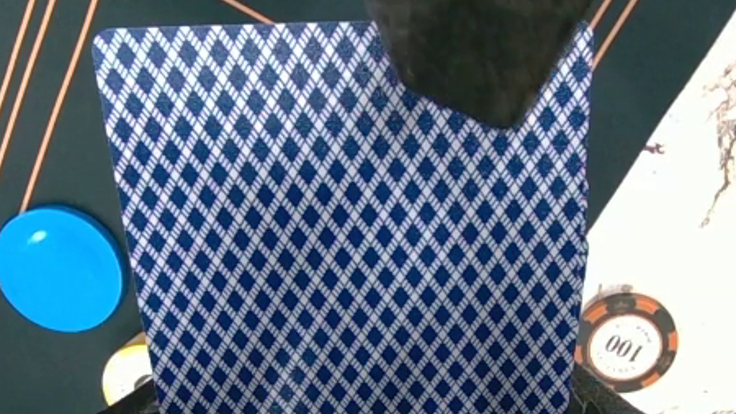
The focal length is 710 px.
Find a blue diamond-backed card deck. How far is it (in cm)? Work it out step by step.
Position in the image: (357, 226)
Edges: (149, 342), (574, 342)
Span in pixels = 574 - 149 = 425 px
True span ~ 6.3 cm
Depth = focal length * true span / span in pixels = 710 * 6.3 / 425 = 10.5 cm
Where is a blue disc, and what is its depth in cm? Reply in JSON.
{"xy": [58, 264], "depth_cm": 26.8}
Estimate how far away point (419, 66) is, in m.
0.060
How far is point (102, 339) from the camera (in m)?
0.285
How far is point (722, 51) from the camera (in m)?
0.236
